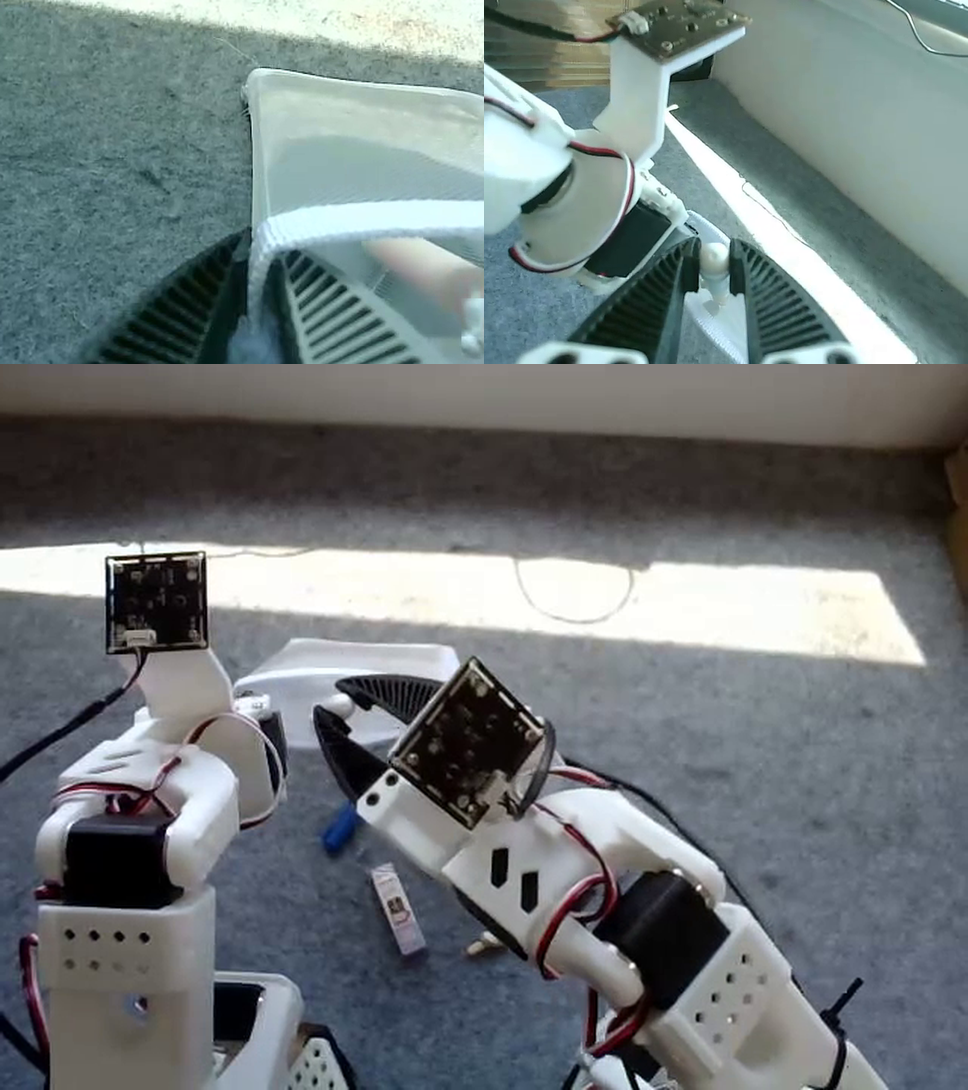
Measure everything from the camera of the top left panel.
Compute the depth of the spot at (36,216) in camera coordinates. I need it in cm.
Its depth is about 29.2 cm.
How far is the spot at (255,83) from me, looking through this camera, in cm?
I'd estimate 31.1 cm.
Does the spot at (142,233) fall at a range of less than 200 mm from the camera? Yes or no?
No
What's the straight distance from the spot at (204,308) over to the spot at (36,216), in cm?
About 21.1 cm, straight-line.
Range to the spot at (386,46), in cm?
I'd estimate 32.0 cm.
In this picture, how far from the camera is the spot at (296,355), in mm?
I'd say 96 mm.
